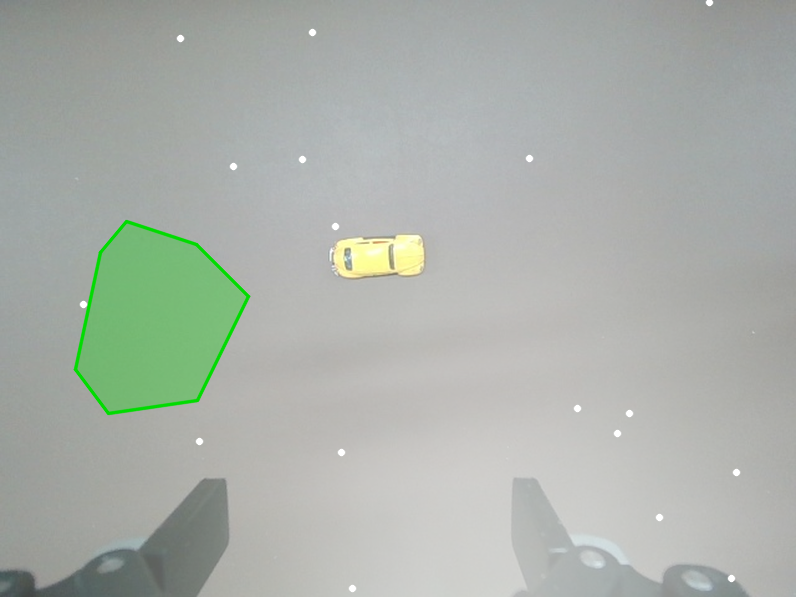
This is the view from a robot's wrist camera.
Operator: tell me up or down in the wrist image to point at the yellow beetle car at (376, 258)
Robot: To aim directly at the yellow beetle car at (376, 258), the end effector must shift, in its own camera frame, up.
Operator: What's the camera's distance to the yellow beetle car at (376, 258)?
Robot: The camera is separated from the yellow beetle car at (376, 258) by 55.4 centimeters.
